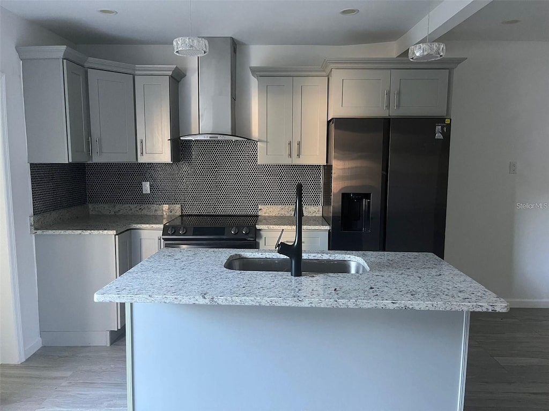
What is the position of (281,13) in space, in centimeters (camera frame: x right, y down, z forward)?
(5, -143, 284)

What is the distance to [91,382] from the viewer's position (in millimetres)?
2578

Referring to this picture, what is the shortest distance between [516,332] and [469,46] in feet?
8.73

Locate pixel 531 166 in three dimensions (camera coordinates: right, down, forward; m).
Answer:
(2.53, -0.38, 3.76)

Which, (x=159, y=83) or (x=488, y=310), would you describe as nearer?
(x=488, y=310)

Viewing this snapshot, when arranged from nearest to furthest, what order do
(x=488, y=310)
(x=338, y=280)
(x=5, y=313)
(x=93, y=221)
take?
(x=488, y=310) < (x=338, y=280) < (x=5, y=313) < (x=93, y=221)

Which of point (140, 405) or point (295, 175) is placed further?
point (295, 175)

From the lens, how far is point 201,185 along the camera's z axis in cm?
387

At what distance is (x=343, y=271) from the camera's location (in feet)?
6.97

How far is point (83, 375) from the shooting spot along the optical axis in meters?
2.66

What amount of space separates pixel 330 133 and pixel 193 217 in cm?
156

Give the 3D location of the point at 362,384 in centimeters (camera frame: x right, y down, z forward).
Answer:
(39, 80, 171)

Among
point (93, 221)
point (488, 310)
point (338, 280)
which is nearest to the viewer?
point (488, 310)

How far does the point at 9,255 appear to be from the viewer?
9.04ft

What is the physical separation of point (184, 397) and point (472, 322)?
112 inches

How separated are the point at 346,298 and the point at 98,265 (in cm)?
232

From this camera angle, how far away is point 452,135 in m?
3.74

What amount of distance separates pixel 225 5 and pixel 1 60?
1629 millimetres

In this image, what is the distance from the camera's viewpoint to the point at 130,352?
1.75 metres

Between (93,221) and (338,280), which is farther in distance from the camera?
(93,221)

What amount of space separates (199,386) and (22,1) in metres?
2.77

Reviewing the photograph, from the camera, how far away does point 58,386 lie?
2.53 m

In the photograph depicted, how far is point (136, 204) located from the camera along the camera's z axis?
388cm
